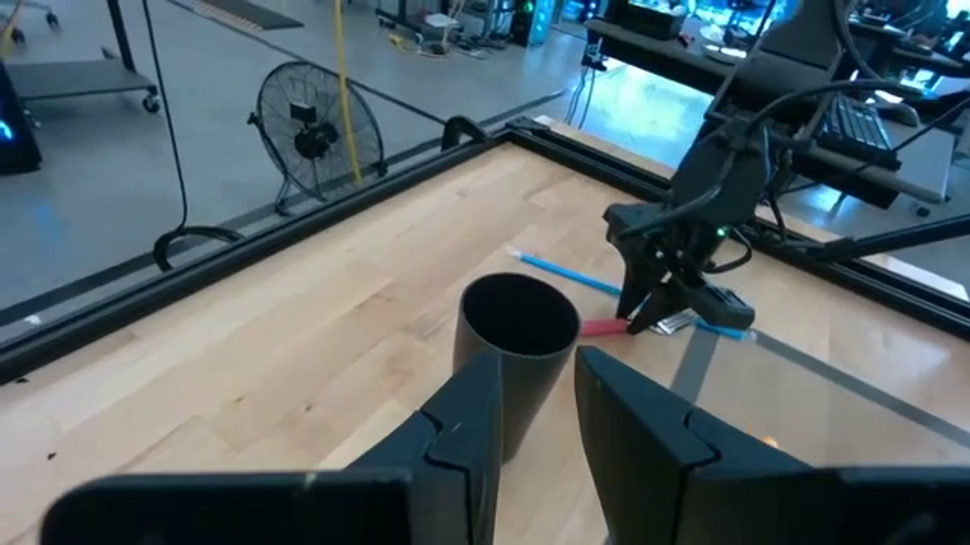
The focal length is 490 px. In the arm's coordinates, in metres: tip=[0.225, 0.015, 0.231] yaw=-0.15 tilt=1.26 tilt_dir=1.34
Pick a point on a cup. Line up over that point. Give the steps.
Cup: at (517, 315)
Spot straight below the gripper: below the picture
Error right in the picture ≈ 0.045 m
Error up in the picture ≈ 0.183 m
Picture right, in the arm's axes = (cos(yaw), sin(yaw)) = (cos(-0.15), sin(-0.15)) = (0.989, -0.149)
Picture up, in the arm's axes = (-sin(yaw), cos(yaw)) = (0.149, 0.989)
Move = error right * picture right + error up * picture up = 0.045 * (0.989, -0.149) + 0.183 * (0.149, 0.989) = (0.072, 0.174) m
Target = tip + move = (0.225, 0.015) + (0.072, 0.174) = (0.297, 0.189) m
Distance to move = sqrt(0.072^2 + 0.174^2) = 0.188 m
Lined up already (within 0.02 m)? 0.188 >= 0.02, so no
